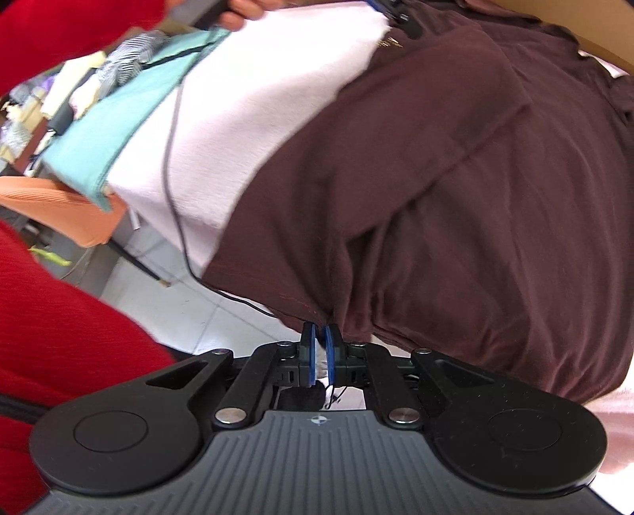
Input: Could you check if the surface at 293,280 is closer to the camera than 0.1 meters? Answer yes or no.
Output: No
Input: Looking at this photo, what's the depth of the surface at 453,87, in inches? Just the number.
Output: 7.7
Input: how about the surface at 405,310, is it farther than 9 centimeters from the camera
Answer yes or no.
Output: Yes
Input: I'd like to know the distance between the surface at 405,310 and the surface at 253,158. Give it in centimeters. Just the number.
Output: 17.7
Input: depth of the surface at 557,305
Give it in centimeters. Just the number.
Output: 13.1
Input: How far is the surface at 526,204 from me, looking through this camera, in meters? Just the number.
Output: 0.156
